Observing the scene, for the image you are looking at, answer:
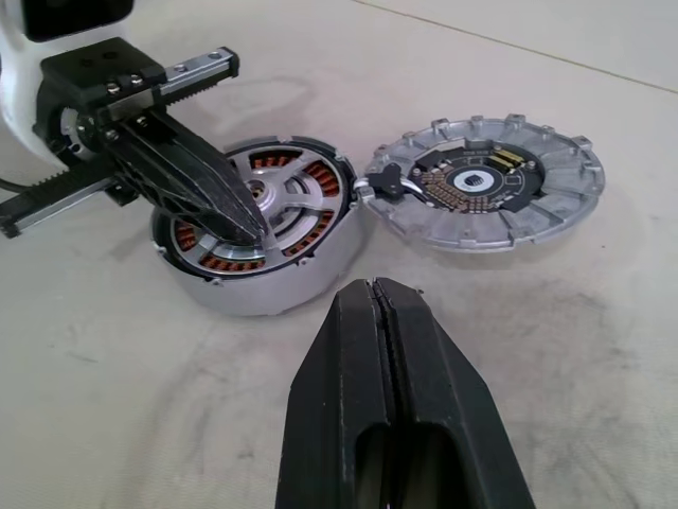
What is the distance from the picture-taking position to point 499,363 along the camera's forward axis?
141 mm

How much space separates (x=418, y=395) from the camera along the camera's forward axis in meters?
0.061

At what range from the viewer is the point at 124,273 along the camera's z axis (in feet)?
0.628

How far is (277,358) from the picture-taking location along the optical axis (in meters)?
0.154

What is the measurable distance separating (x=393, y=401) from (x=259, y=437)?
0.091 metres

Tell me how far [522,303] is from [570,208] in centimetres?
3.8

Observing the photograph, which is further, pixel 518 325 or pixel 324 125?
pixel 324 125

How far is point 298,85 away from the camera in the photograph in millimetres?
281

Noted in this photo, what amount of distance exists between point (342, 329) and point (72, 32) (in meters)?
0.176

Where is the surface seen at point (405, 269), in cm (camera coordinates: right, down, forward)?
(2.9, 0.6, 17.1)

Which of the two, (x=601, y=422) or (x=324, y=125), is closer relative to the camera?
(x=601, y=422)

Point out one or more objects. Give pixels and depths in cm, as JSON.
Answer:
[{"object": "lid", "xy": [481, 196], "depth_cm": 15.4}, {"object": "motor housing", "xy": [249, 293], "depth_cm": 15.6}, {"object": "spoked rotor", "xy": [265, 211], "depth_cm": 16.7}]

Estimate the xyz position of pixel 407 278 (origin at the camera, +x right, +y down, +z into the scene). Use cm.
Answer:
(2.9, 1.0, 16.8)

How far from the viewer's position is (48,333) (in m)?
0.179

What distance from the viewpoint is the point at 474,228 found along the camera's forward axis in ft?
0.468

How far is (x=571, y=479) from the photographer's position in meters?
0.116

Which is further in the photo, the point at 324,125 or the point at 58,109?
the point at 324,125

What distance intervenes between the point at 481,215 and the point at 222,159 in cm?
9.9
